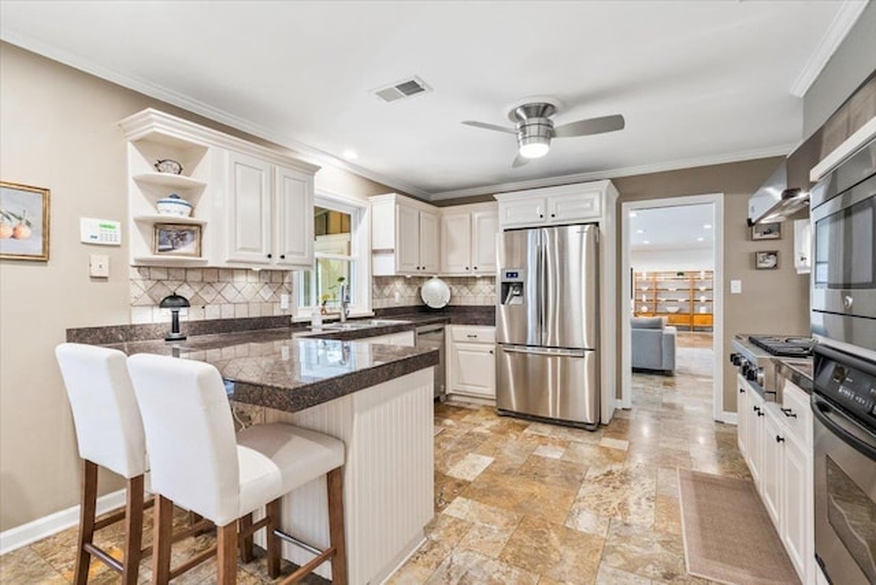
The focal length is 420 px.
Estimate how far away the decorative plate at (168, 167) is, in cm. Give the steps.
Endpoints: (153, 165), (183, 169)
Real span ≈ 18.0 cm
Apparent span = √((183 − 153)² + (169 − 165)²) = 30 px
Distance = focal length × real span ÷ apparent span = 420 × 18.0 ÷ 30 = 252.0 cm
